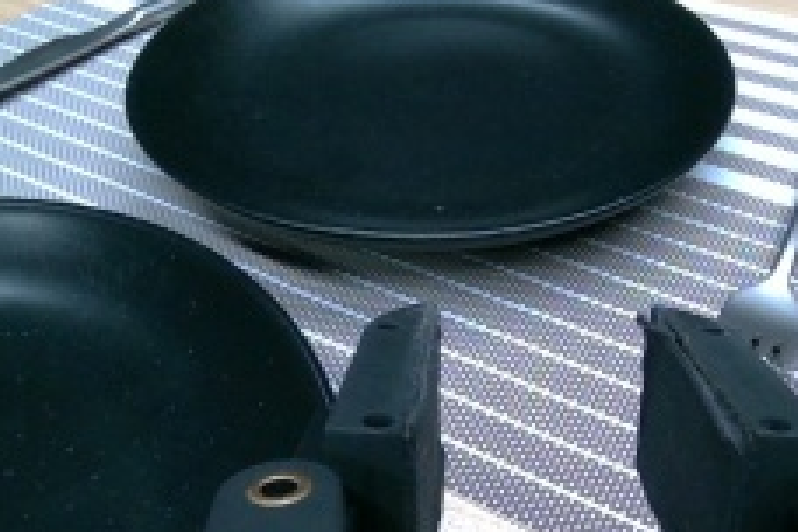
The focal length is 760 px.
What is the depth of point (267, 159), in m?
0.260
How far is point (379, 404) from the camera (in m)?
0.079
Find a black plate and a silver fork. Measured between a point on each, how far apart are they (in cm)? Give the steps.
Black plate: pixel (407, 96), depth ≈ 28.9 cm
Silver fork: pixel (764, 316), depth ≈ 21.7 cm
Offset across the image ≈ 13.9 cm
Depth offset = 28.9 - 21.7 = 7.2 cm
Distance = sqrt(offset across the image^2 + depth offset^2) = sqrt(13.9^2 + 7.2^2) = 15.7 cm
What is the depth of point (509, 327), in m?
0.218
